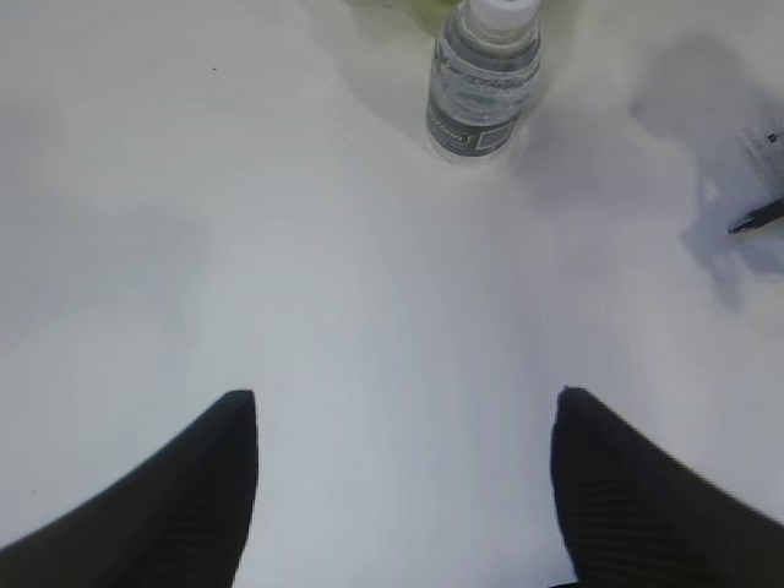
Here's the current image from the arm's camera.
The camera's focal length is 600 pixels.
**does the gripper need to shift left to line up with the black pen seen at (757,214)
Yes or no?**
No.

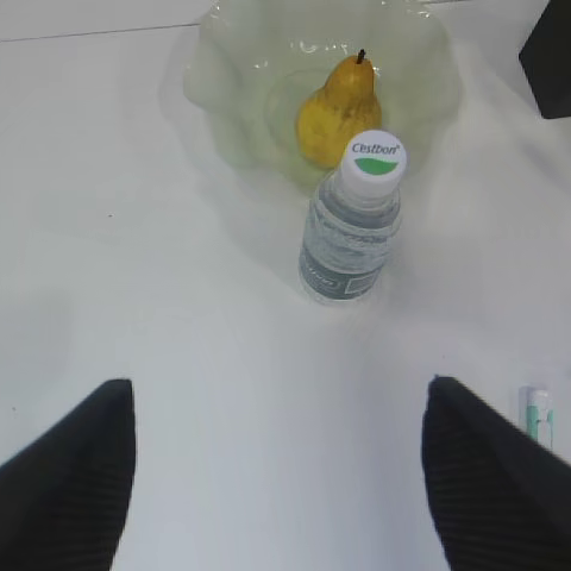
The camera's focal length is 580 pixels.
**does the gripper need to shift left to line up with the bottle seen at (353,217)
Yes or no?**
No.

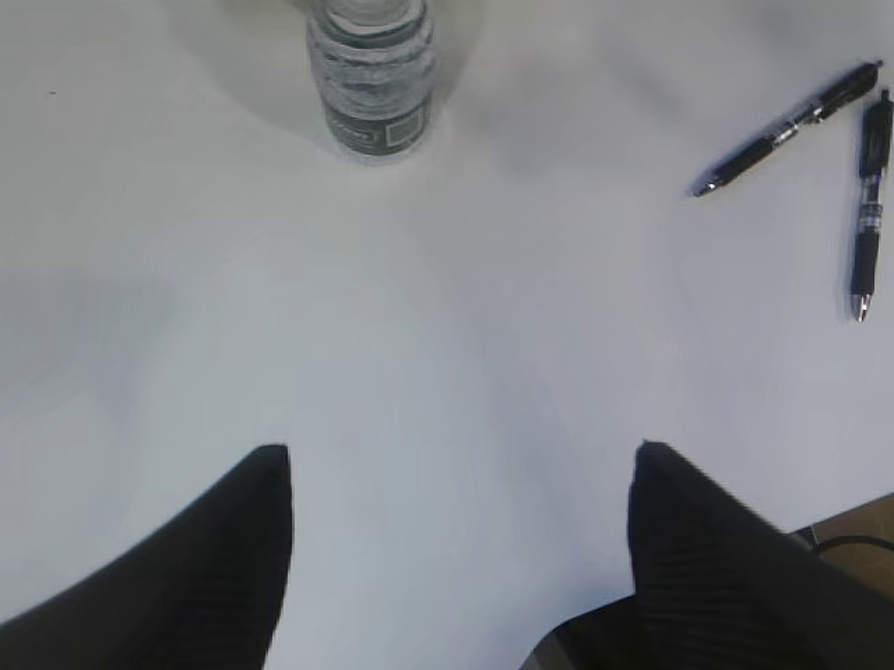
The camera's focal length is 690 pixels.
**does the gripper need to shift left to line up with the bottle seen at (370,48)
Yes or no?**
Yes.

